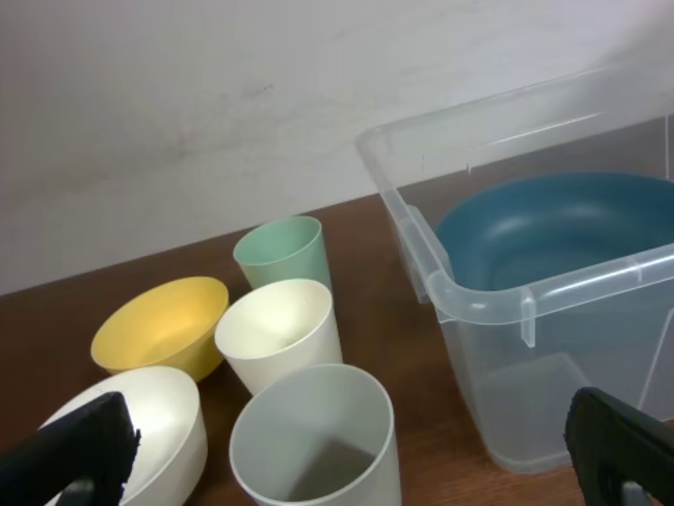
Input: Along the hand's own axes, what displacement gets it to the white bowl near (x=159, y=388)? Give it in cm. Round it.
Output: Left by 14 cm, down by 16 cm, forward by 18 cm.
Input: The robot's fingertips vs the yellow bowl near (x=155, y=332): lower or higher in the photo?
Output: Lower.
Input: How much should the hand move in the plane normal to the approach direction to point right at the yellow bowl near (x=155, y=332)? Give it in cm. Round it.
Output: Left by 19 cm, down by 18 cm.
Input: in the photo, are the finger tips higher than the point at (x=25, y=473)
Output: Yes.
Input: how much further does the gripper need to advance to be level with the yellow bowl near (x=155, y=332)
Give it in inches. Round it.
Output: 11 in.
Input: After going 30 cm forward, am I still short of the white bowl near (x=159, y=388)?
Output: No.
